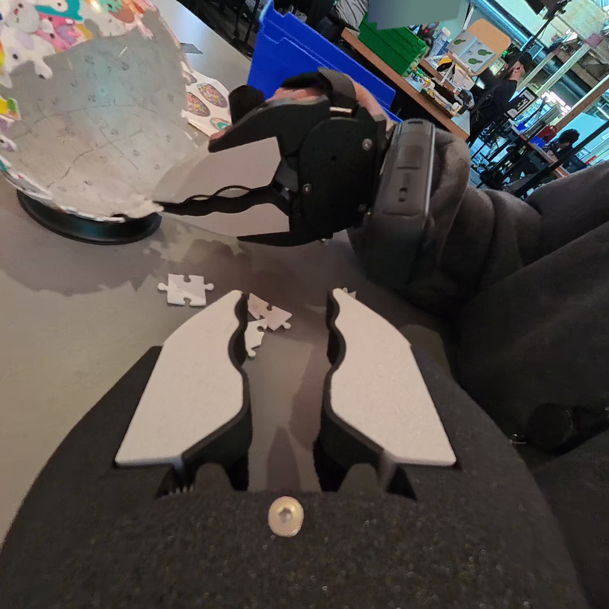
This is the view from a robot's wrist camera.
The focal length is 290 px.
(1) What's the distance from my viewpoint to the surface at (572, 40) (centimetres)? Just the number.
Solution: 501.7
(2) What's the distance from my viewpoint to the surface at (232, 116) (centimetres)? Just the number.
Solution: 17.6
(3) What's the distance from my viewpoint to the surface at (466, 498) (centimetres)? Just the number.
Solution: 5.5
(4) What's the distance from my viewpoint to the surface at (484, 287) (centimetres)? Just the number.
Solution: 33.0
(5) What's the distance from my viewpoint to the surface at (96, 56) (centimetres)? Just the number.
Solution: 13.4
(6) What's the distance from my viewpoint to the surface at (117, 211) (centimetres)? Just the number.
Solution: 18.0
